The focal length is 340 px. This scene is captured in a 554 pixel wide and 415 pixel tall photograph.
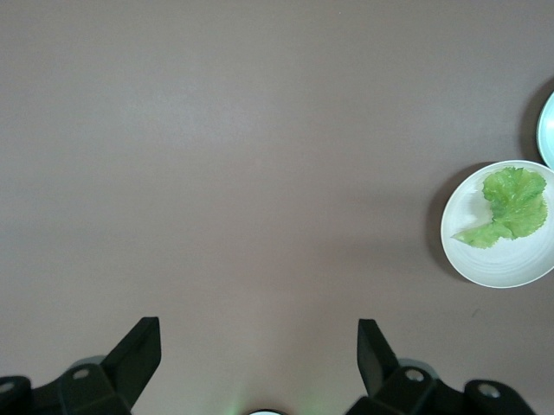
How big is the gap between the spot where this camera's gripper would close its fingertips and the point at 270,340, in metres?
0.541

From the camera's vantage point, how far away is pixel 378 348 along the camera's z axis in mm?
122

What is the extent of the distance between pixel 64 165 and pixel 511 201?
0.809 metres

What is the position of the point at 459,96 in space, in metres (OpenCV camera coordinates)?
(0.305, -0.195, 0.566)

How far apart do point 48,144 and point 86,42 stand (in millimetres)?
200

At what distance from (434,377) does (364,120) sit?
531 mm

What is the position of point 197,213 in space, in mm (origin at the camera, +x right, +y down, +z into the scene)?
(-154, 4, 629)

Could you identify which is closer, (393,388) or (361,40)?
(393,388)

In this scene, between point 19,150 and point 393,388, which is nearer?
point 393,388

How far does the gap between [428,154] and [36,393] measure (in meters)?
0.609

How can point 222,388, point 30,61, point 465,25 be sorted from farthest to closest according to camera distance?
point 222,388
point 30,61
point 465,25

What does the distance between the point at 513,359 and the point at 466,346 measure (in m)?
0.095

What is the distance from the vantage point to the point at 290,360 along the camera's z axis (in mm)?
674

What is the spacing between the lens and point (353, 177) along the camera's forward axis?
601mm

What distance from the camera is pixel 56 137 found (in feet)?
2.028

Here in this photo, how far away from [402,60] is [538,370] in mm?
641

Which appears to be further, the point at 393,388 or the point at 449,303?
the point at 449,303

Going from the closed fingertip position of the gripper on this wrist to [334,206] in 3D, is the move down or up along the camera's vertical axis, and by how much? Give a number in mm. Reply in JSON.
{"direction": "up", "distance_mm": 71}

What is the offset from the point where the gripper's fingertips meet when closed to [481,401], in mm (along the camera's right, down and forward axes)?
(65, -10, -74)

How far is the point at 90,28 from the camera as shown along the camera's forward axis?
0.580 meters

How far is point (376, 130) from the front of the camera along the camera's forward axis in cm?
58.4

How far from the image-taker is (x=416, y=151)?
0.586 metres

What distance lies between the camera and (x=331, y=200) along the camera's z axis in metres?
0.611

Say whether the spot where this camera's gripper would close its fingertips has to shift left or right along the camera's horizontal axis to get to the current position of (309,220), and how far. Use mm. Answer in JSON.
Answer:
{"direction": "right", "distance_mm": 65}

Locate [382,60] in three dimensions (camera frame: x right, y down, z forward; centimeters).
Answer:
(17.3, -25.5, 56.2)

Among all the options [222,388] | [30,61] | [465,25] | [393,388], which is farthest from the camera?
[222,388]

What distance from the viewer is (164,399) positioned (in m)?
0.707
